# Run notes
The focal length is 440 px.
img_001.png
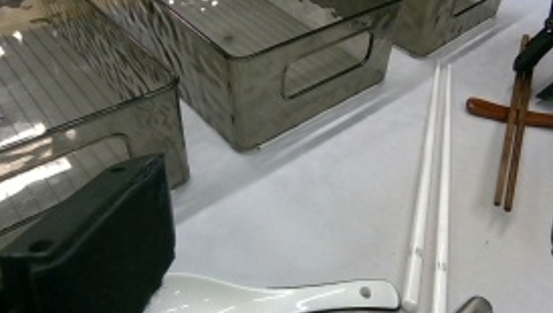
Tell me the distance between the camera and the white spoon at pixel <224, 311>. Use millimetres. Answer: 216
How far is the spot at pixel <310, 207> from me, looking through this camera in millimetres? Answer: 271
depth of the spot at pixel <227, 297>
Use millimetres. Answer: 222
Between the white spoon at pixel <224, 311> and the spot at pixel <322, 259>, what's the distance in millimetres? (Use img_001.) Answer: 60
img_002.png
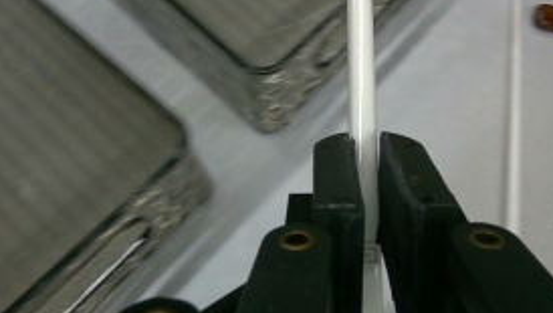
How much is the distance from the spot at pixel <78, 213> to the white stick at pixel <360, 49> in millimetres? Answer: 185
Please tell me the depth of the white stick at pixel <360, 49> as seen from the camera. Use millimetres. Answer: 92
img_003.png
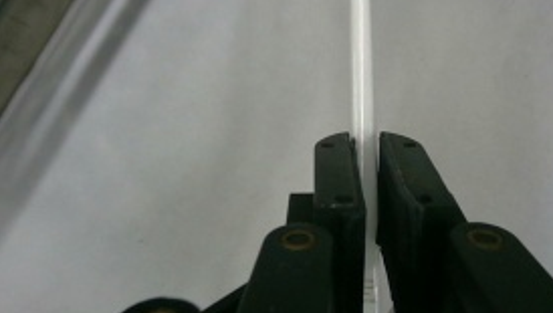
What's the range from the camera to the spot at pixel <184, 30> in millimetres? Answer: 174
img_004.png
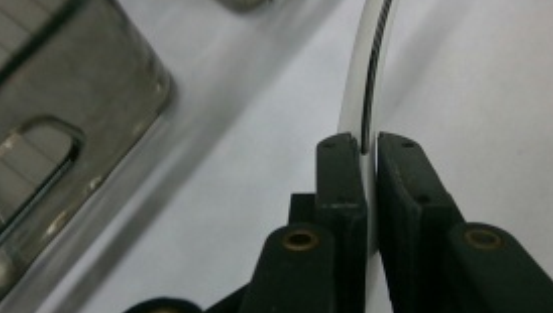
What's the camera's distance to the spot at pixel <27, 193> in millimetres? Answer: 162
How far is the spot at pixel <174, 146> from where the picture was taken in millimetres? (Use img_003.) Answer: 170
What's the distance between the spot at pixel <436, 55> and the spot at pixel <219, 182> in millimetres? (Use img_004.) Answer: 98
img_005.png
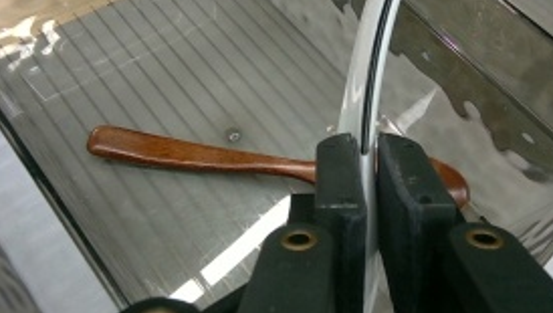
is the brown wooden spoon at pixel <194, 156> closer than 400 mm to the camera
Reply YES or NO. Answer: YES
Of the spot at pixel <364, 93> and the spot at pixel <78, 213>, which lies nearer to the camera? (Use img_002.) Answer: spot at pixel <364, 93>
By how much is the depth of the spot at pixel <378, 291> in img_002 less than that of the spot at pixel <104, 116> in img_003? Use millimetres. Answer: 79
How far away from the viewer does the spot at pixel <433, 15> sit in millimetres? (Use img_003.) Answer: 171
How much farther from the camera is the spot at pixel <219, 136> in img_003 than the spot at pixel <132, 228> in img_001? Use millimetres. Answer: 91
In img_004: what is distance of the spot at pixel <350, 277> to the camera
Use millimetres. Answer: 77
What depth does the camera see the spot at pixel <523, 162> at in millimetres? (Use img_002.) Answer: 232
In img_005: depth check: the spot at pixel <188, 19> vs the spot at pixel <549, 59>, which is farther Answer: spot at pixel <188, 19>
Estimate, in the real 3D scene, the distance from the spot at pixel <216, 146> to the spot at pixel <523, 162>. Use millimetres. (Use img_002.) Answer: 170
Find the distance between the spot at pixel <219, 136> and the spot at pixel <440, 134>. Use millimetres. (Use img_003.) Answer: 86
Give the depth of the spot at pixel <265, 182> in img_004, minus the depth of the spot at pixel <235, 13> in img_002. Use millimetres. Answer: -94
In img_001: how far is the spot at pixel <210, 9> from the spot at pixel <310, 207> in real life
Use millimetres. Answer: 259
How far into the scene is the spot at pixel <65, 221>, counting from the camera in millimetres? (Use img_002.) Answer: 227
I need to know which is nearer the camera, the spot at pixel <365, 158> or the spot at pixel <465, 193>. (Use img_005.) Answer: spot at pixel <365, 158>
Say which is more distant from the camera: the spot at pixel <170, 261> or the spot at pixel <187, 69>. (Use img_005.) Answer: spot at pixel <187, 69>
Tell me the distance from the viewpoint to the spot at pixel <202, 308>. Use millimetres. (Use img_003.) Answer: 164
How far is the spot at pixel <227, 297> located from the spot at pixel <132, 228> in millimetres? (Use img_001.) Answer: 154
